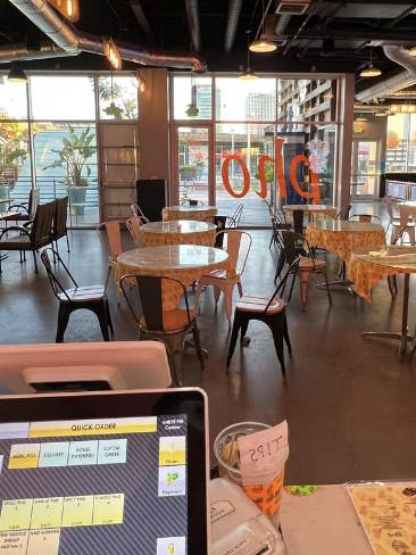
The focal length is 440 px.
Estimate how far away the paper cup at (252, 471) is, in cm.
84.2
